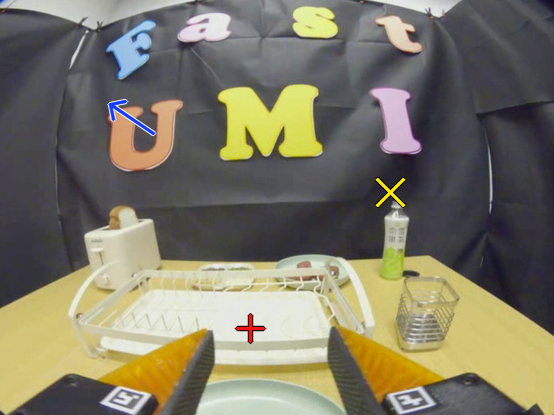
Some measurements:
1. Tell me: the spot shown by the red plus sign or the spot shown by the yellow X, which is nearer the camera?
spot shown by the red plus sign
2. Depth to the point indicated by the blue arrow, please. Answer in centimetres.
82.5
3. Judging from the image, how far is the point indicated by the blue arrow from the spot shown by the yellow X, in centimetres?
114.7
